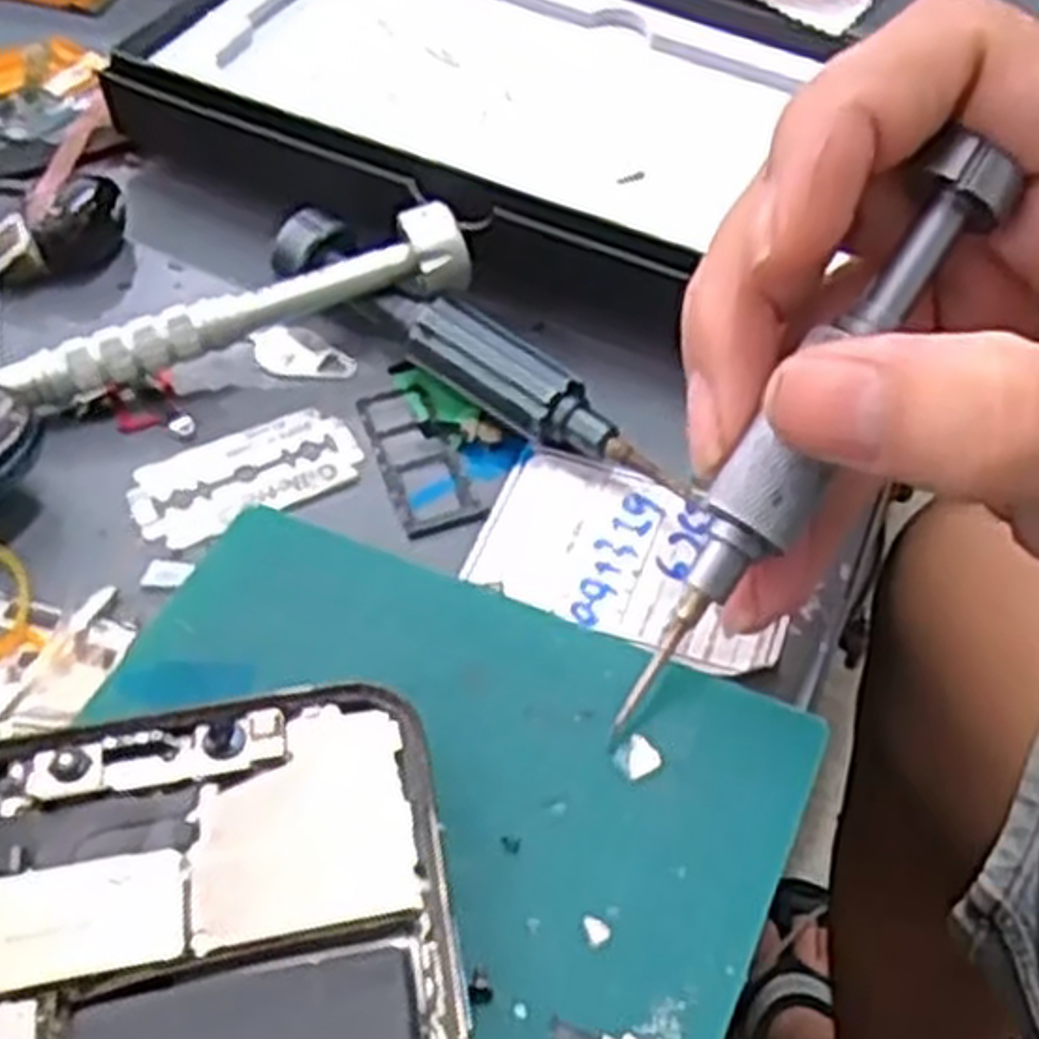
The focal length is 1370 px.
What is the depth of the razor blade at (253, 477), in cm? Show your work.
Opposite edges: (132, 521), (354, 435)
Real size ≈ 4.5 cm
Size in pixels = √((354 − 132)² + (521 − 435)²) = 238 px
Distance from the camera = focal length × real size ÷ size in pixels = 1370 × 4.5 ÷ 238 = 25.9 cm
